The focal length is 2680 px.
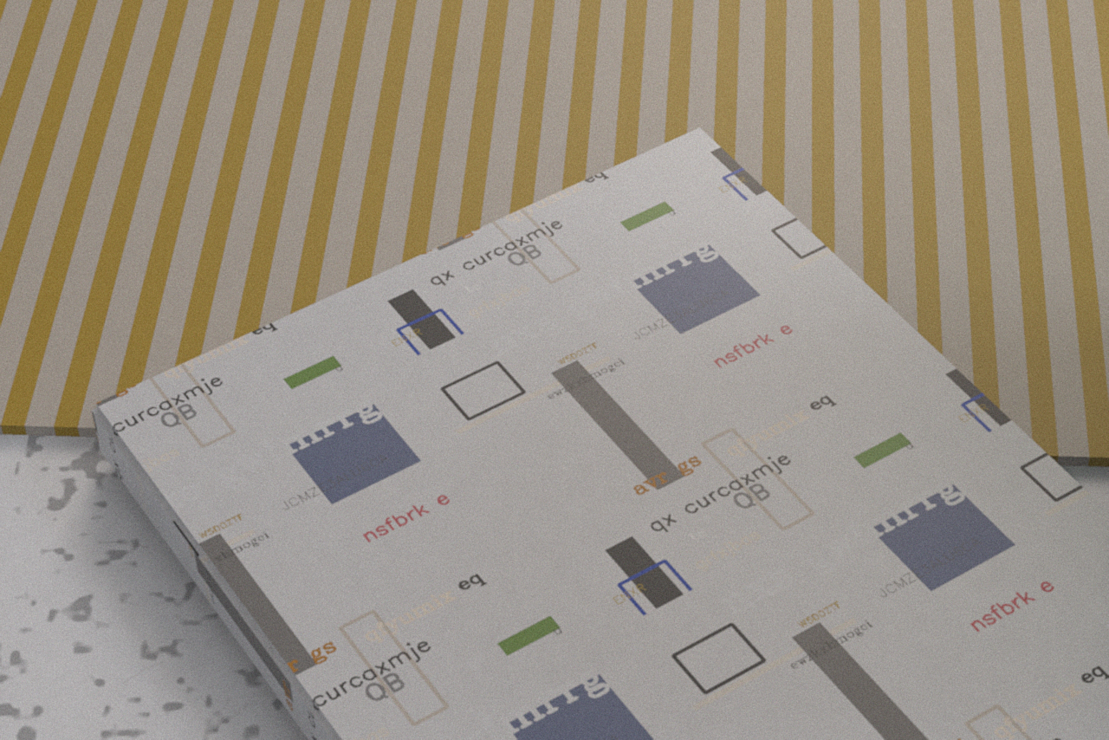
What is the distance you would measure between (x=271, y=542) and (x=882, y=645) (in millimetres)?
93

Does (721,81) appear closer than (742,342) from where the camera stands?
No

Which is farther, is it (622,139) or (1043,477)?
(622,139)

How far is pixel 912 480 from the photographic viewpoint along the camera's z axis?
411mm

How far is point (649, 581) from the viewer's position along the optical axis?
39.9 cm

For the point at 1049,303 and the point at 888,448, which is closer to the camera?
the point at 888,448

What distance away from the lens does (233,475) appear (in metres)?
0.416

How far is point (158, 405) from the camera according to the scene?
0.427 metres

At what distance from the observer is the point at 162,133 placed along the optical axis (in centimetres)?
49.0

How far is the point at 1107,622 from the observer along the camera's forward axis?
391mm

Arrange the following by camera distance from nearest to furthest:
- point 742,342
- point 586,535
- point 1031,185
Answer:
1. point 586,535
2. point 742,342
3. point 1031,185

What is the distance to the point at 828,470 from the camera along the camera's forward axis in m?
0.413

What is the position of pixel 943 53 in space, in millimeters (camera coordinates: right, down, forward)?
(72, -59, 498)

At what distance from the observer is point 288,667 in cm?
39.0

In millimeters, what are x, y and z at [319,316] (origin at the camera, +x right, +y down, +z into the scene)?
(-39, -9, 440)

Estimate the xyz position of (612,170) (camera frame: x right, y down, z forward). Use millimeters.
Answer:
(10, -34, 463)

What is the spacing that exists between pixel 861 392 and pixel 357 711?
0.321 ft

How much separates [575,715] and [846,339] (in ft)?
0.283

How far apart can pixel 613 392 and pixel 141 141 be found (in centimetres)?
11.4

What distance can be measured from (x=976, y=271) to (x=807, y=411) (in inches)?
2.11

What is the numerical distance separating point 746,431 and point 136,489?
96 mm

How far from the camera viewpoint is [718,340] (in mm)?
433

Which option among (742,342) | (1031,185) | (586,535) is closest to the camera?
(586,535)
